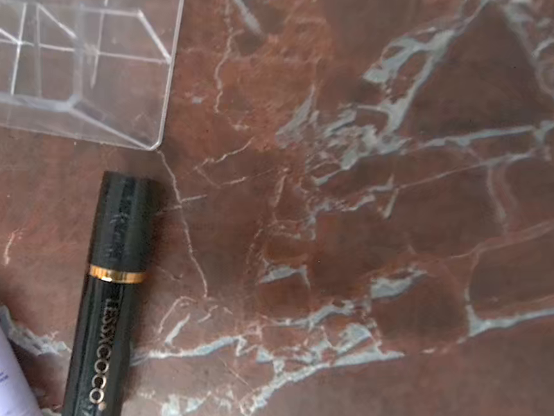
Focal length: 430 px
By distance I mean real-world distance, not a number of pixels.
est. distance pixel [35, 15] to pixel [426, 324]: 0.17 meters
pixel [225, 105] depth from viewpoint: 0.15 meters
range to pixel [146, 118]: 0.15 meters
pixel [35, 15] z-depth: 0.15 meters
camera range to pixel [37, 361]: 0.15 meters
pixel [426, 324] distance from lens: 0.15 meters
